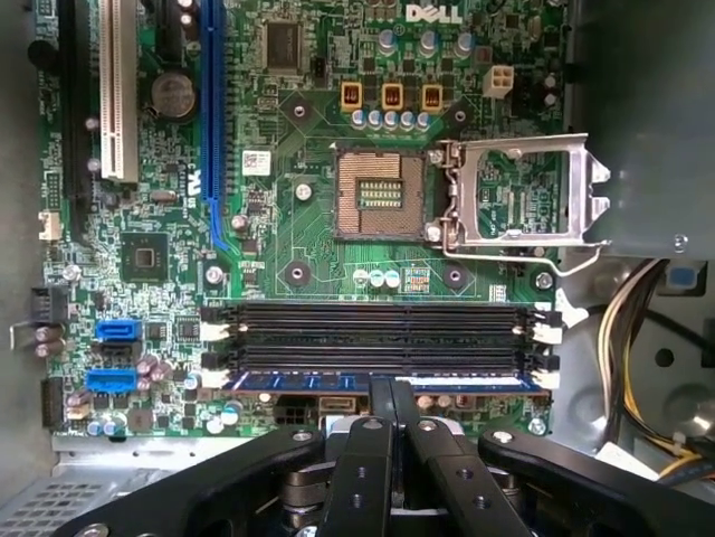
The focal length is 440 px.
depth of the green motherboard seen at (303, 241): 21 cm
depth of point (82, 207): 20 cm
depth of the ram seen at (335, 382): 20 cm
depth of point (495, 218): 21 cm
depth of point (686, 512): 8 cm
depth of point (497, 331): 21 cm
